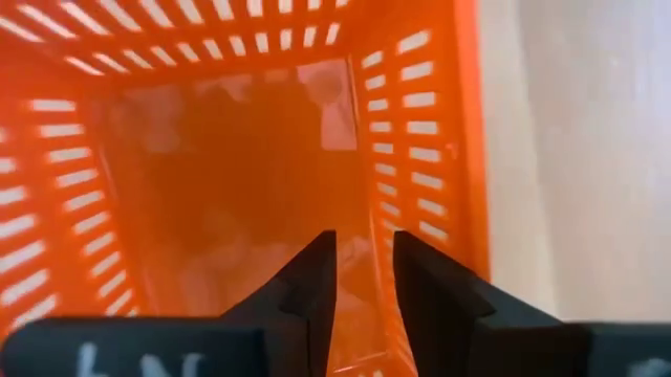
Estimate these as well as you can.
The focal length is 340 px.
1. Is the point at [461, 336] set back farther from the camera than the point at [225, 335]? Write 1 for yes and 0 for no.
1
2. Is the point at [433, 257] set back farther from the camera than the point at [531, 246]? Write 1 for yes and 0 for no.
0
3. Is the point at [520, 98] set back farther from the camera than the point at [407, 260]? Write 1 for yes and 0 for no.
1
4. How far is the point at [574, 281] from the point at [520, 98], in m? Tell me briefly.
A string stretched from the point at [574, 281] to the point at [520, 98] would measure 0.094 m.
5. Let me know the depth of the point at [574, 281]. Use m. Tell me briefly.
The point at [574, 281] appears at a camera distance of 0.163 m.
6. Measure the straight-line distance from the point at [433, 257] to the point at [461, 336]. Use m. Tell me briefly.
distance from the point at [433, 257] to the point at [461, 336] is roughly 0.022 m
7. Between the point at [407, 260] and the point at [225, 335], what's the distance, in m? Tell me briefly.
The point at [407, 260] and the point at [225, 335] sit about 0.064 m from each other.
